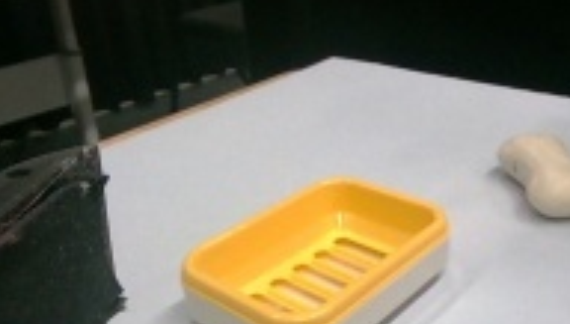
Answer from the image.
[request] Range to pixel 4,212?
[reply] Roughly 0.077 m.
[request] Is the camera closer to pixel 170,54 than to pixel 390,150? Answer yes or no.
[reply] No.
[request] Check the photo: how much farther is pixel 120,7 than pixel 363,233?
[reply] Roughly 2.009 m.
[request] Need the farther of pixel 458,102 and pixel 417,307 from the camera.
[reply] Pixel 458,102.
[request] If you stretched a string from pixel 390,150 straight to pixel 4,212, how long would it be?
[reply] Roughly 0.461 m.
